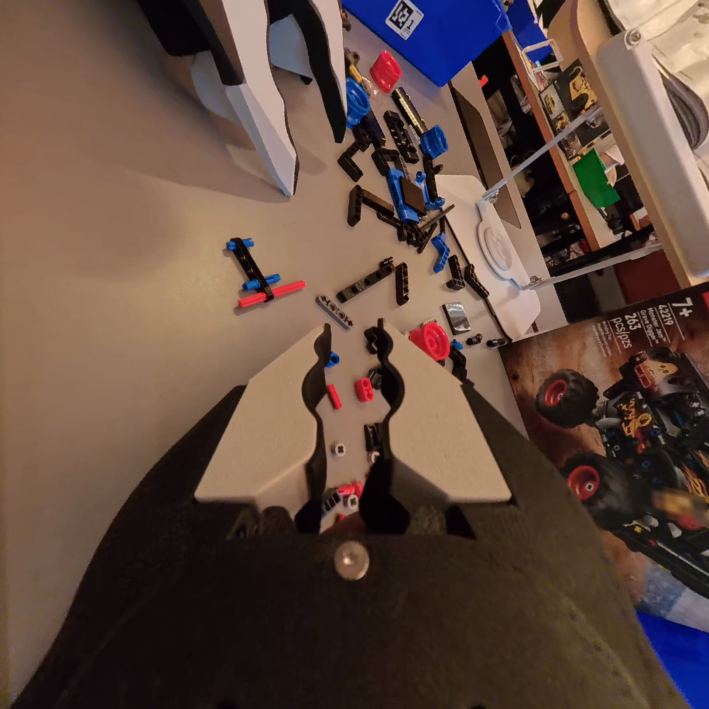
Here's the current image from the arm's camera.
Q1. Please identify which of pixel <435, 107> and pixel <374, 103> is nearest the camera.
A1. pixel <374, 103>

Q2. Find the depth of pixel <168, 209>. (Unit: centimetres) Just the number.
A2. 15.2

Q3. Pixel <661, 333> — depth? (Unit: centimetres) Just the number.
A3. 23.1

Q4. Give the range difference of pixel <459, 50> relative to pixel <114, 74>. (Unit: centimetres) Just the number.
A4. 25.7

